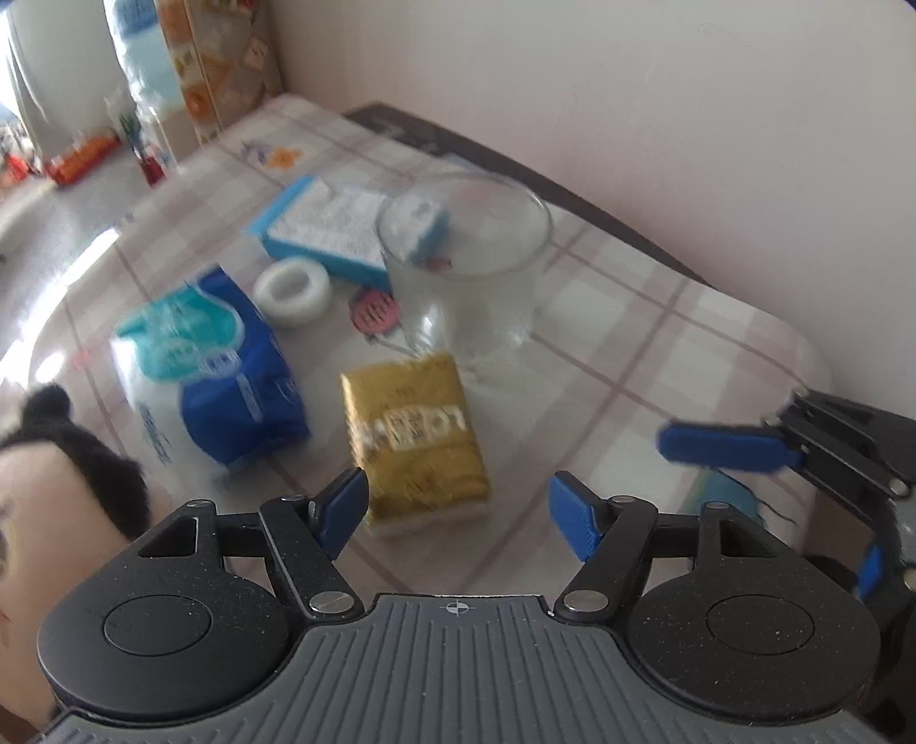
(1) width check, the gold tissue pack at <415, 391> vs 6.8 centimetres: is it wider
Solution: no
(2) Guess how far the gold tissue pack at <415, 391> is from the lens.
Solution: 17.1 centimetres
